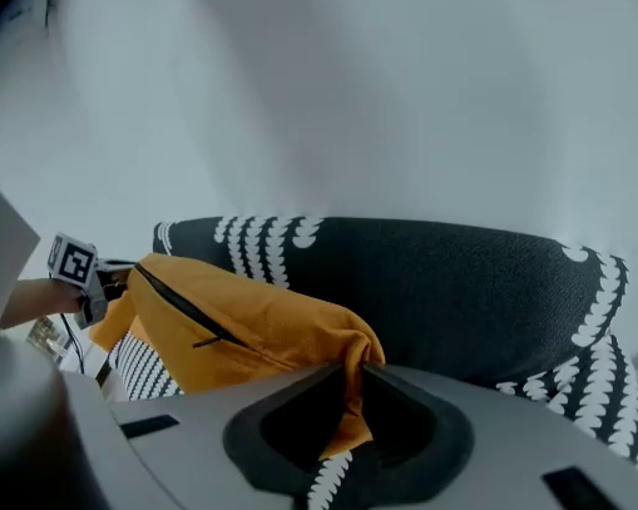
**Question:** Out of pixel (188,244) and pixel (337,184), which is closer in?
Options: pixel (337,184) | pixel (188,244)
**Answer:** pixel (337,184)

**Question:** How much extra distance from the camera does pixel (324,184) have compared with pixel (507,164)?
Options: 0.217 m | 0.326 m | 0.095 m | 0.144 m
**Answer:** 0.144 m

**Question:** Calculate the distance from pixel (513,198) to pixel (324,184).
Options: 0.130 m | 0.251 m
**Answer:** 0.251 m

**Question:** Guess how far pixel (307,161) is from the lens.
Options: 0.263 m | 0.125 m | 0.553 m | 1.161 m
**Answer:** 0.263 m

**Question:** the depth at pixel (513,198)?
Options: 0.144 m | 0.268 m | 0.078 m | 0.496 m
**Answer:** 0.144 m

**Question:** Say the depth of pixel (448,360).
Options: 0.071 m | 0.129 m | 0.232 m
**Answer:** 0.232 m

